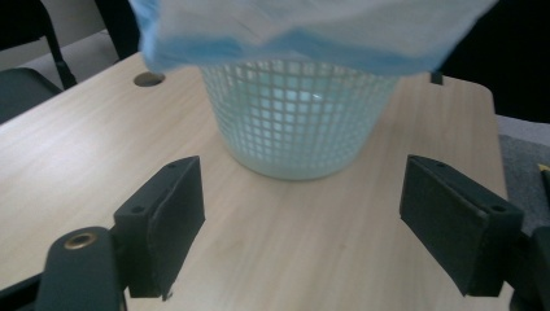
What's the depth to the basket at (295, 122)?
~24.7 cm
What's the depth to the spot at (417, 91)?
~46.4 cm
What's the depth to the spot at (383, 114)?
~41.4 cm
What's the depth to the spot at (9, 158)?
~32.3 cm
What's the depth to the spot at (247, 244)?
~26.4 cm
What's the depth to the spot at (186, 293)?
~23.2 cm
